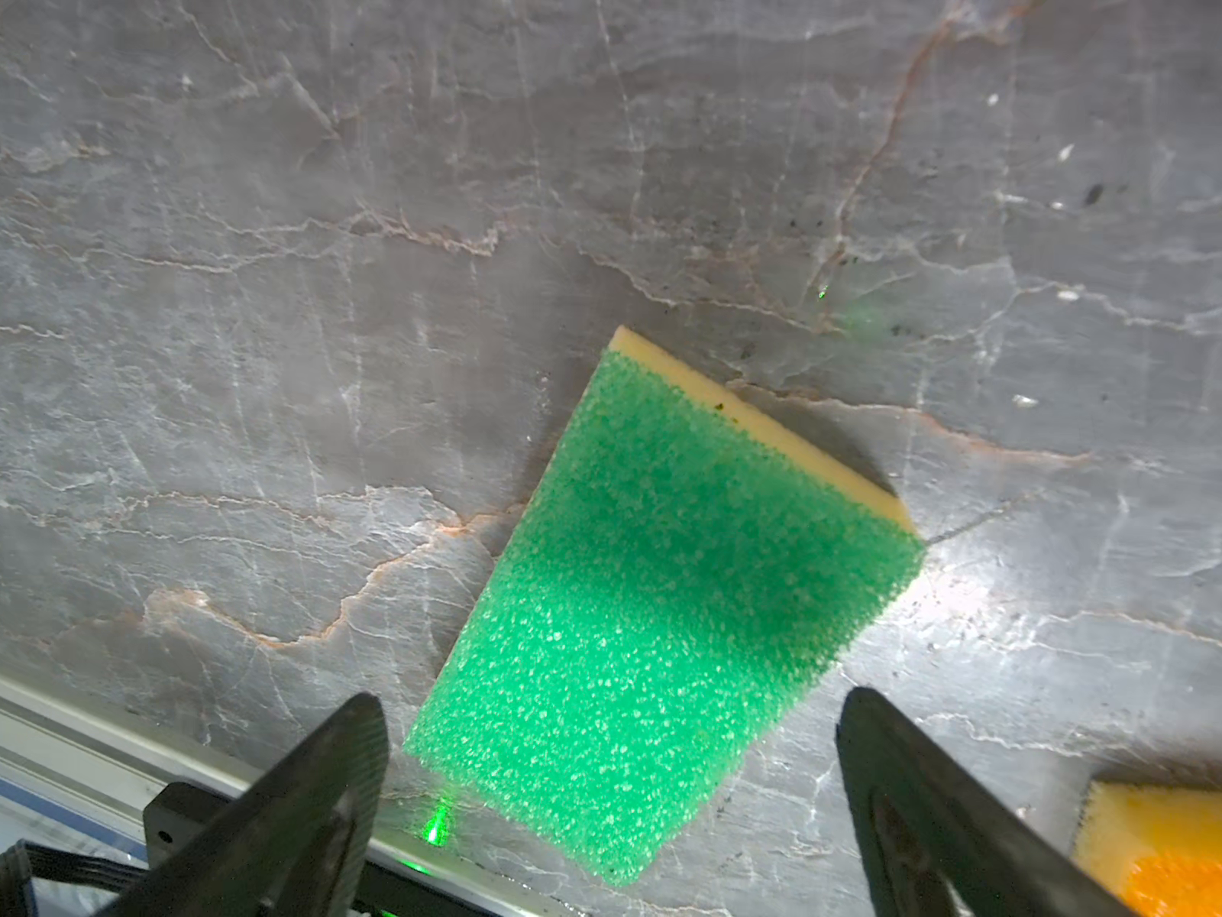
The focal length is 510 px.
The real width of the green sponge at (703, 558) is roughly 6.7 cm.
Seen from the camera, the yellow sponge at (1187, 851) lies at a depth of 10.6 cm.
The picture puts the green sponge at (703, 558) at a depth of 10.2 cm.
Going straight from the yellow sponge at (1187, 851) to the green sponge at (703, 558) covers 11.6 cm.
